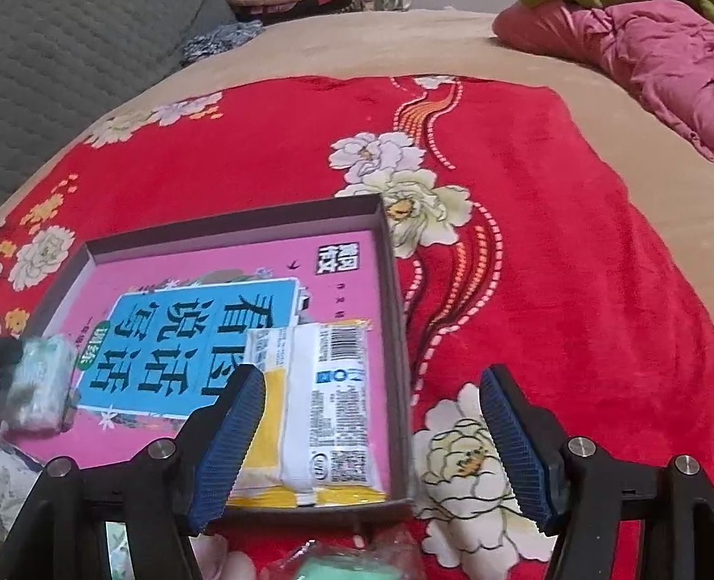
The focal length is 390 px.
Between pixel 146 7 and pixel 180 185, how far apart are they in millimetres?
1002

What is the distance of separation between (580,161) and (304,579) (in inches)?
16.79

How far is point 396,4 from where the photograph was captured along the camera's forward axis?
1905 mm

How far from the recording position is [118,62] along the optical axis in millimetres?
778

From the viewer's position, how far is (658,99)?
455mm

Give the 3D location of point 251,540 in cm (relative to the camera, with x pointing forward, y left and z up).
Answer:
(15.2, 5.2, -12.0)

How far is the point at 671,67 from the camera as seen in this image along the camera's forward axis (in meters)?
0.42

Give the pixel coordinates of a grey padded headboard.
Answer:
[8,73]

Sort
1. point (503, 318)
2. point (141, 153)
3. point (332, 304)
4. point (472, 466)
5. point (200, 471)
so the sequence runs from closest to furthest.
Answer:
point (200, 471), point (472, 466), point (503, 318), point (332, 304), point (141, 153)

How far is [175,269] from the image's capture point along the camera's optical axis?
0.30 meters

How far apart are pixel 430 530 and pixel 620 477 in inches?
4.61

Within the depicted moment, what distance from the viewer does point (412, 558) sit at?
0.14 m

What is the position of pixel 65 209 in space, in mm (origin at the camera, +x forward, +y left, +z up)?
(400, 393, 101)

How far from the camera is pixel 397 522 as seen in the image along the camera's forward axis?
15.2cm

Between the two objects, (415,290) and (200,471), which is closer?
(200,471)

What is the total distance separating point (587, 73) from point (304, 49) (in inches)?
27.25

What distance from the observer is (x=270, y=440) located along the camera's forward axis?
17.2cm

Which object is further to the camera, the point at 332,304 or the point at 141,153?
the point at 141,153
